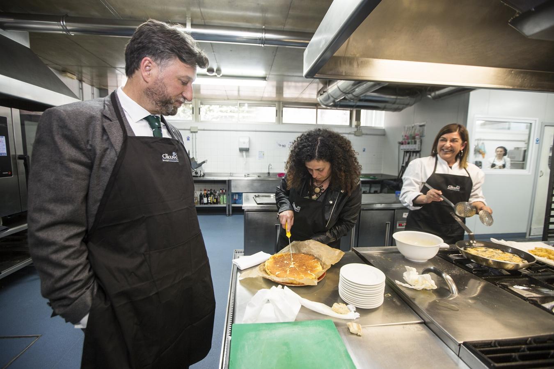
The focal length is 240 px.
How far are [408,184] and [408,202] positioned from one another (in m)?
0.20

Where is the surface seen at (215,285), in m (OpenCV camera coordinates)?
(-0.69, 1.14, 2.76)

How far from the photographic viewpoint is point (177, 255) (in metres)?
1.02

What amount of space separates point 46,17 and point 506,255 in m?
4.16

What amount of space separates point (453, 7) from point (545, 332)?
1121 mm

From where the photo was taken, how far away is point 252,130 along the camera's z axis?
619 centimetres

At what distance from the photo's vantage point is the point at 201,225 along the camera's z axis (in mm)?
4973

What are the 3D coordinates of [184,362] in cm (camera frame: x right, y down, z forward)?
(-43, 83, 114)

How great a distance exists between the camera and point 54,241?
75cm

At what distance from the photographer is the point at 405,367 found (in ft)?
2.27

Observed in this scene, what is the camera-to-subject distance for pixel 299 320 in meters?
0.88

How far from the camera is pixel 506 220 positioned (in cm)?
427

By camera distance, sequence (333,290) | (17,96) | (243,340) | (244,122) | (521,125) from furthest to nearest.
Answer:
(244,122)
(521,125)
(17,96)
(333,290)
(243,340)

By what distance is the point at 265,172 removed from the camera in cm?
640

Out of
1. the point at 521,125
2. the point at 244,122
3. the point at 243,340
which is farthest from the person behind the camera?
the point at 244,122

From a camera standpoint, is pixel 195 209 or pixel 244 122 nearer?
pixel 195 209

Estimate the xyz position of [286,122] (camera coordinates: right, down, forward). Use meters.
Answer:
(0.25, -1.68, 6.62)

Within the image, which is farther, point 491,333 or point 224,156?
point 224,156

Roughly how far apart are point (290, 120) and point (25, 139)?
519 centimetres

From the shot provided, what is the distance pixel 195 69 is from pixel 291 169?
0.98 metres

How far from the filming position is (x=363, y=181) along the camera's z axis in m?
5.62

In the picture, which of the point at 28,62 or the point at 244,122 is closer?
the point at 28,62

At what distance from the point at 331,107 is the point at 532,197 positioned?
391 centimetres
